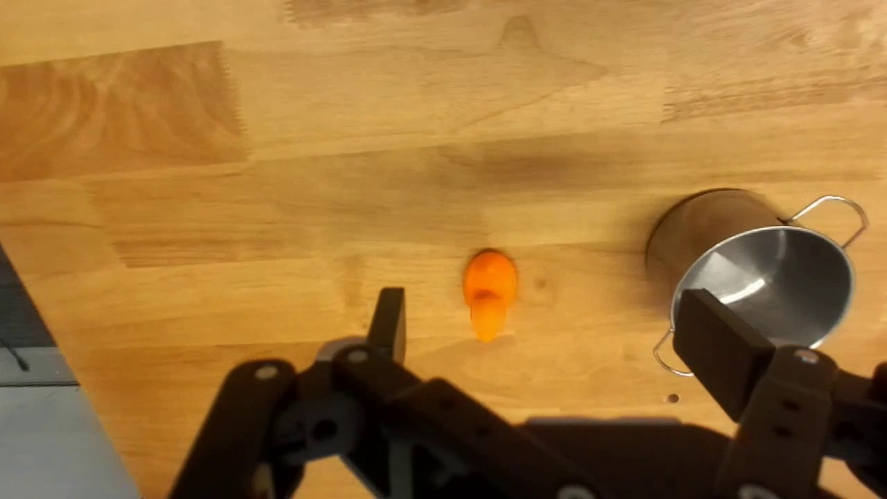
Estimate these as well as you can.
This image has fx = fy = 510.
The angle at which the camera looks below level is 62°.
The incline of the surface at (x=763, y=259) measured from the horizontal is 3°.
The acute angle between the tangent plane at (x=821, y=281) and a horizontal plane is 83°.
